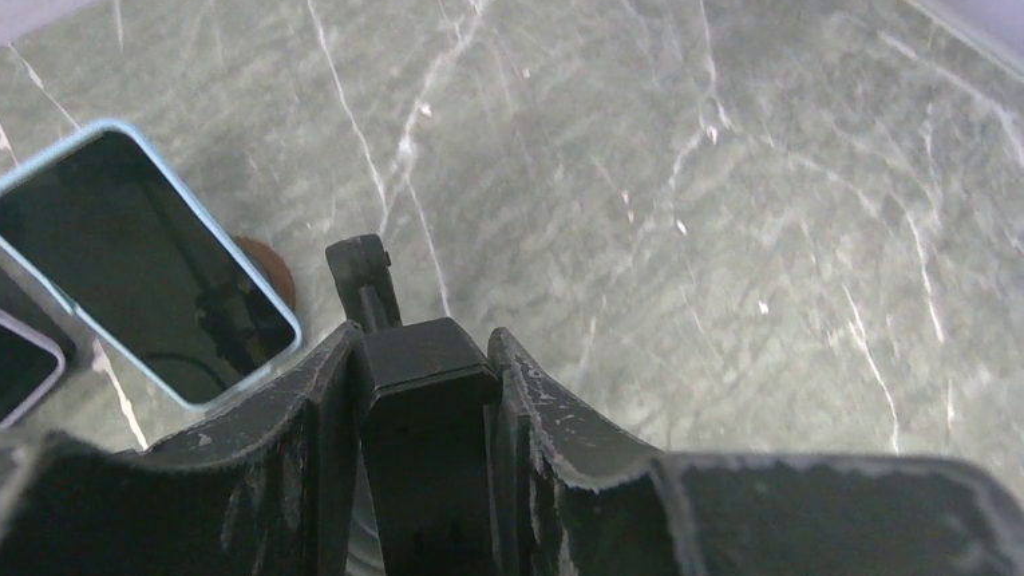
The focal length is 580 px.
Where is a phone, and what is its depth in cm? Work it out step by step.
Position in the image: (91, 214)
Edge pixels: (82, 319), (206, 211)
Apparent size = sqrt((206 - 82)^2 + (319 - 211)^2) = 164 px
Real size: about 7.8 cm
Distance = focal length * real size / apparent size = 580 * 7.8 / 164 = 27.6 cm
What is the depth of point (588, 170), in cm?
38.2
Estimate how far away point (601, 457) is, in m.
0.069
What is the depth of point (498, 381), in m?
0.116
